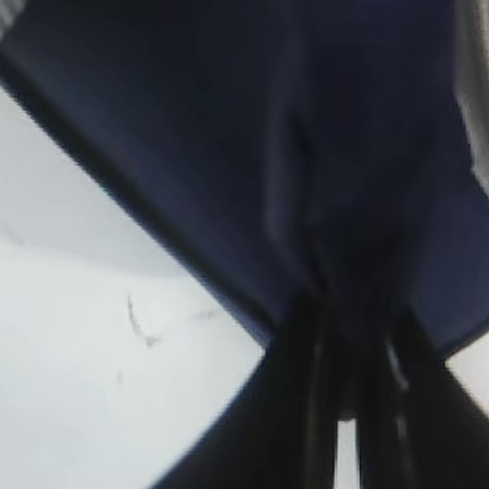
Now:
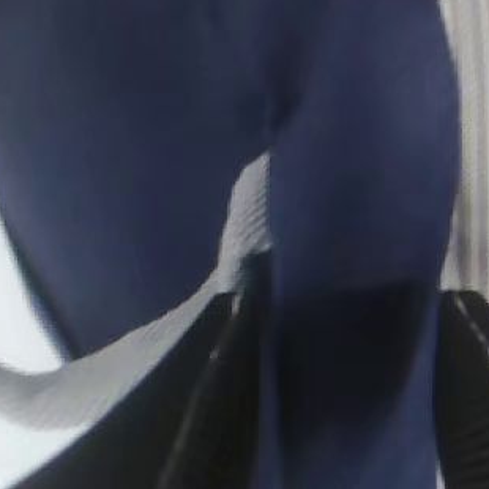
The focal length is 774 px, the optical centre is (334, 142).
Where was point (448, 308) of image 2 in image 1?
on the gripper
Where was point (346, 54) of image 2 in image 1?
out of view
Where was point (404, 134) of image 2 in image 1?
out of view
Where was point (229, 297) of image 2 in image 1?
on the gripper
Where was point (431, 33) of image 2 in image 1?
out of view
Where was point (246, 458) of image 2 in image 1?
on the gripper
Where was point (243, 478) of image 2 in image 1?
on the gripper
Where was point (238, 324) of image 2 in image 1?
on the gripper
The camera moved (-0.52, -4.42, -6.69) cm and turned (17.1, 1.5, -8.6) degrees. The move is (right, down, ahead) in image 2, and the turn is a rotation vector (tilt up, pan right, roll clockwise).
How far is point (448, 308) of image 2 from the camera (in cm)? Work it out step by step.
Same point in image 1: it moves with the camera, so can't triangulate
Depth ~ 11.0 cm
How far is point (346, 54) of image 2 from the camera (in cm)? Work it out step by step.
Same point in image 1: out of view, so can't triangulate
Depth ~ 12.6 cm
